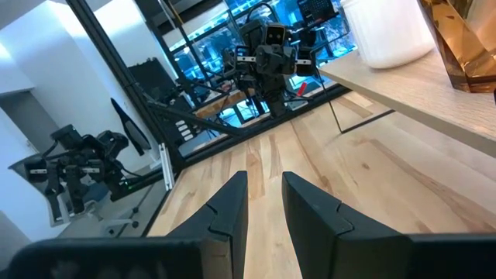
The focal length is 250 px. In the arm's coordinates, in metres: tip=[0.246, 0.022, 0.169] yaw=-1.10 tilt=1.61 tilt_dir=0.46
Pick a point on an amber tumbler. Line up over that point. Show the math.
Amber tumbler: pixel (460, 19)
Going straight down, the gripper lands: below the image
Gap right in the image ≈ 0.150 m
Gap up in the image ≈ 0.084 m
Image right, in the arm's axes = (cos(yaw), sin(yaw)) = (cos(-1.10), sin(-1.10)) = (0.454, -0.891)
Image up, in the arm's axes = (-sin(yaw), cos(yaw)) = (0.891, 0.454)
Move = gap right × image right + gap up × image up = 0.150 × (0.454, -0.891) + 0.084 × (0.891, 0.454) = (0.143, -0.096) m
Target = tip + move = (0.246, 0.022) + (0.143, -0.096) = (0.389, -0.074) m
Length of the move = √(0.143² + (-0.096)²) = 0.172 m
Already lined up (within 0.02 m)? 0.172 ≥ 0.02, so no
